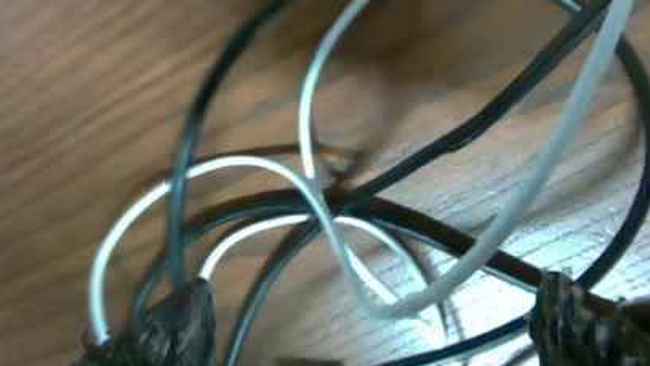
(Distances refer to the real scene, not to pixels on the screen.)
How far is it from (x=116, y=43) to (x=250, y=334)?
116mm

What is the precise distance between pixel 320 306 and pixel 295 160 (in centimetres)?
5.3

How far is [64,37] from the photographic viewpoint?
0.632ft

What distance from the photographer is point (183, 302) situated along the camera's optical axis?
3.39 inches

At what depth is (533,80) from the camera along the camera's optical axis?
153 mm

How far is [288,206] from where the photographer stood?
0.595 ft

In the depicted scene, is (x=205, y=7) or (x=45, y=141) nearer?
(x=205, y=7)

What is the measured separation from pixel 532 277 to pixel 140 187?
142mm

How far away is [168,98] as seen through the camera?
0.19 m

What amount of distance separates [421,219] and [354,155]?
0.03m

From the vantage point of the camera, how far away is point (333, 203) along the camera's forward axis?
0.586 feet

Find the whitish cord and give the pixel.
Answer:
(562, 131)

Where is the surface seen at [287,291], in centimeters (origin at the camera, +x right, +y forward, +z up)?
(-1.3, 19.0, -3.9)

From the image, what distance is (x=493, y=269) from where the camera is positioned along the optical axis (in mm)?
169

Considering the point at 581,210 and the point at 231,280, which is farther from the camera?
the point at 231,280

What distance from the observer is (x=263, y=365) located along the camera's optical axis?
0.20m

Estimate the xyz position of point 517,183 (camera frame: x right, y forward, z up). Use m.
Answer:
(0.062, 0.161, 0.000)

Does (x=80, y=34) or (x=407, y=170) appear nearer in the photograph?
(x=407, y=170)
